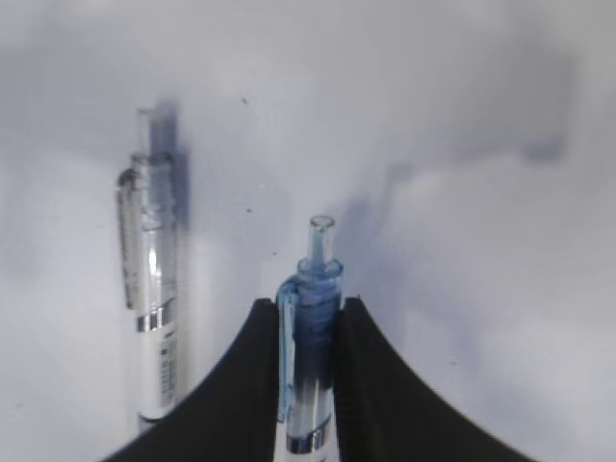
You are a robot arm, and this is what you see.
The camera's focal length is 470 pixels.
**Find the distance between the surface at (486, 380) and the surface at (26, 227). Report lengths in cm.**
approximately 14.9 cm

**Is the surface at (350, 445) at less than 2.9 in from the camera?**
no

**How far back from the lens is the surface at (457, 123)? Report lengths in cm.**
approximately 12.4 cm

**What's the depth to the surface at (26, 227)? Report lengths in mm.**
approximately 138 mm

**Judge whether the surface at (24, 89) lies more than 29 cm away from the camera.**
no

